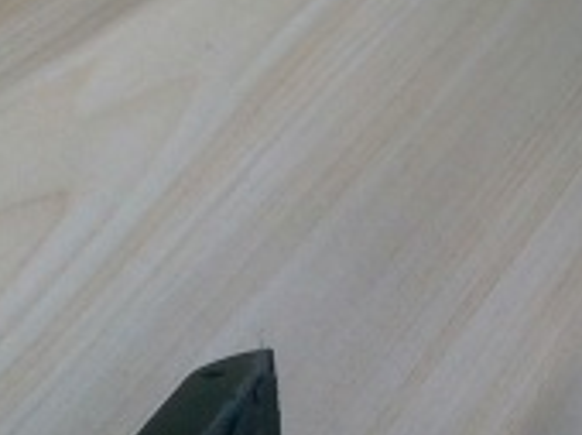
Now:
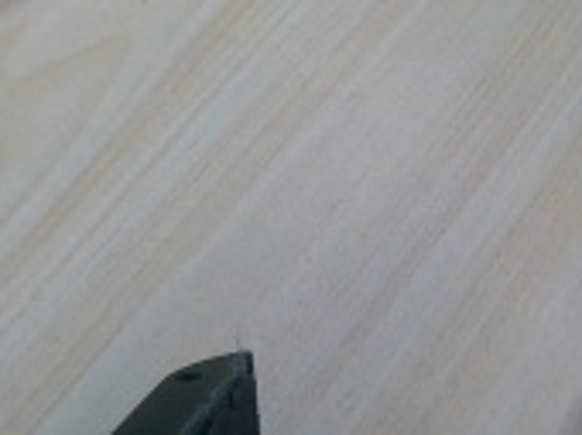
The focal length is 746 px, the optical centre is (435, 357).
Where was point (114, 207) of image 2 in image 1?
[181, 245]
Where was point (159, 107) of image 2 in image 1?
[224, 149]
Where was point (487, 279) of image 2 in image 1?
[539, 328]
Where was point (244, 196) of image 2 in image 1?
[307, 240]
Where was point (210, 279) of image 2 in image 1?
[274, 319]
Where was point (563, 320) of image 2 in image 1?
out of view
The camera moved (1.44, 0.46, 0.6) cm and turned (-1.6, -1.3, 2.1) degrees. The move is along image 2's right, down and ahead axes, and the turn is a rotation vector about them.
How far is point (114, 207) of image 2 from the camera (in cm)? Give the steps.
In image 1: (181, 245)
Lens distortion: small
Without the rotation = (181, 245) rotated by (1.6, 1.3, -2.1) degrees = (194, 234)
Parallax in x = 194 - 114 = 80 px
Pixels from centre = 194 - 435 = -241 px
Depth = (focal length * move right - pixels from centre * move ahead) / parallax = (746 * 1.44 - (-241) * 0.6) / 80 = (1074.24 - (-144.6)) / 80 = 1218.84 / 80 = 15.2 cm
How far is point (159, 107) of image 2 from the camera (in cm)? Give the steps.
In image 1: (224, 149)
Lens distortion: small
Without the rotation = (224, 149) rotated by (1.6, 1.3, -2.1) degrees = (233, 135)
Parallax in x = 233 - 159 = 74 px
Pixels from centre = 233 - 435 = -202 px
Depth = (focal length * move right - pixels from centre * move ahead) / parallax = (746 * 1.44 - (-202) * 0.6) / 74 = (1074.24 - (-121.2)) / 74 = 1195.44 / 74 = 16.2 cm
